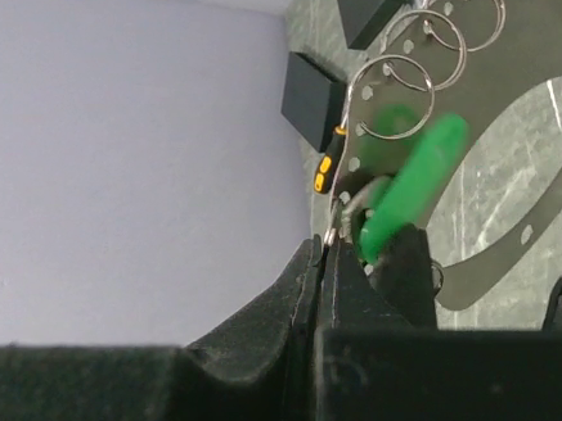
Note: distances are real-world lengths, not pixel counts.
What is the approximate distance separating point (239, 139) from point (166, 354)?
2.811 ft

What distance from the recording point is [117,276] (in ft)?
2.58

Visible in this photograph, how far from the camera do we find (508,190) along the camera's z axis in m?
0.45

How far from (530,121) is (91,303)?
0.59 m

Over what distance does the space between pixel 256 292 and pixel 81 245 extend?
24.7cm

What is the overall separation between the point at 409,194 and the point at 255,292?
702 millimetres

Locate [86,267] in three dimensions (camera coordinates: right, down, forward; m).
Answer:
(-0.252, 0.074, 0.776)

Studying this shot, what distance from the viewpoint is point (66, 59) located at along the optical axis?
823 millimetres

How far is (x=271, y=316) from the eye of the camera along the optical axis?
93 millimetres

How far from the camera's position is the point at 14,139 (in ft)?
2.56

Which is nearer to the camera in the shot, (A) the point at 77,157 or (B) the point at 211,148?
(A) the point at 77,157

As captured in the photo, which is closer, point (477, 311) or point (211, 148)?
point (477, 311)

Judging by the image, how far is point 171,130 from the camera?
85.0 cm

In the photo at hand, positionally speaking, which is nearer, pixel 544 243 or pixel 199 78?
pixel 544 243

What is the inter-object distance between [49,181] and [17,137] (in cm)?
7.1

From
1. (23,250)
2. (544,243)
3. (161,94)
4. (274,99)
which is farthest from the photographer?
(274,99)

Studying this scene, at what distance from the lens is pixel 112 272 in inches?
30.89

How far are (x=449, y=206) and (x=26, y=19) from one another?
64.8 cm

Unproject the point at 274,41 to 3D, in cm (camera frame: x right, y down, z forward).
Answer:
(-0.9, -28.6, 93.8)

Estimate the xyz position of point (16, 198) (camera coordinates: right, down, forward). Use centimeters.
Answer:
(-33.8, -1.7, 76.6)

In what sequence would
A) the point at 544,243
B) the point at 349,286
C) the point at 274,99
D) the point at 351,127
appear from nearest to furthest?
the point at 349,286 → the point at 351,127 → the point at 544,243 → the point at 274,99

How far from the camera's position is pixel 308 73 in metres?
0.78

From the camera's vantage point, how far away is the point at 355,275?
0.371ft
